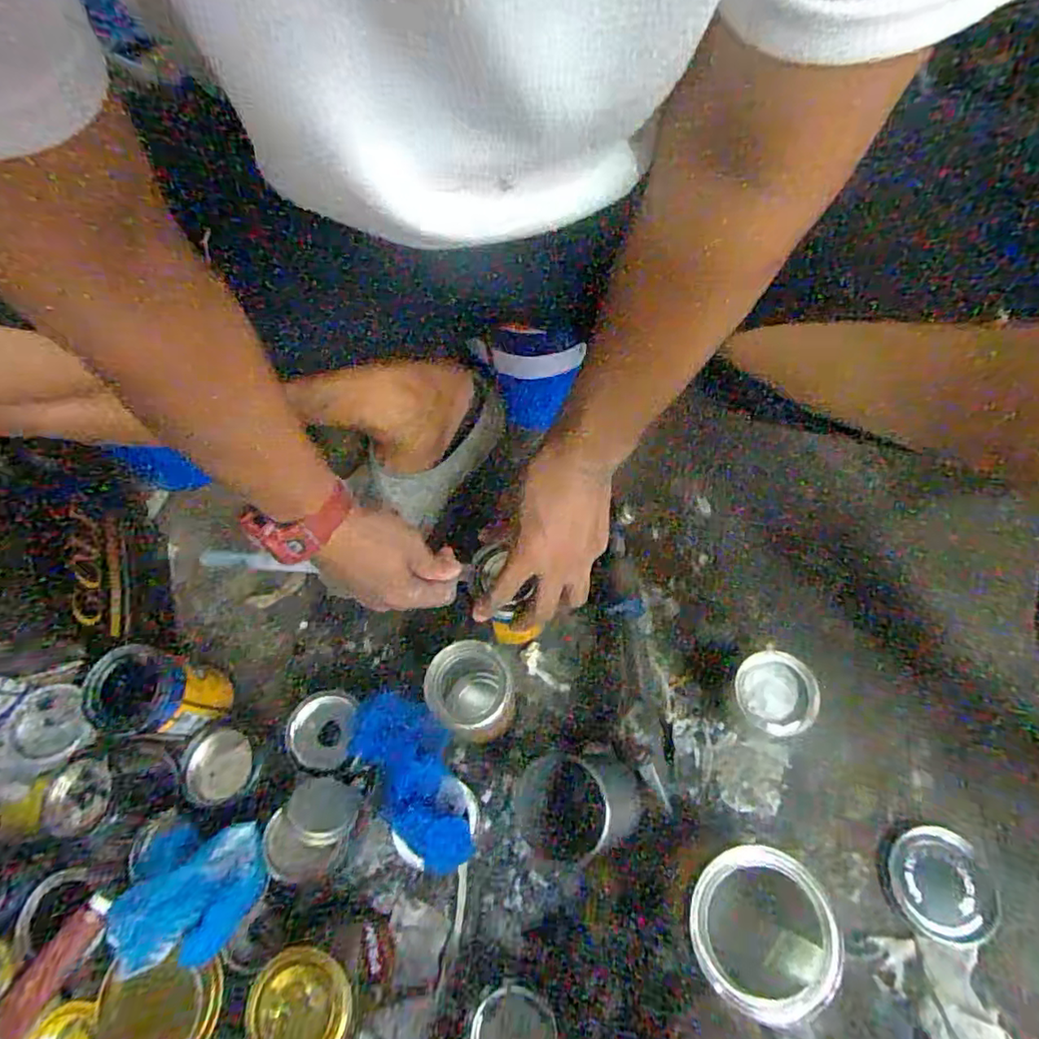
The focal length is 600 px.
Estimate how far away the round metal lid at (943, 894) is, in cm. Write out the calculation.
Endpoints: (942, 826), (942, 944)
Actual size ≈ 10.6 cm
Size in the image = 944 - 826 = 118 px
Depth = focal length · actual size / size in the image = 600 · 10.6 / 118 = 53.9 cm
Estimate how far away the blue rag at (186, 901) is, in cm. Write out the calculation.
Endpoints: (237, 824), (129, 978)
Actual size ≈ 14.8 cm
Size in the image = √((237 - 129)² + (978 - 824)²) = 188 px
Depth = focal length · actual size / size in the image = 600 · 14.8 / 188 = 47.2 cm
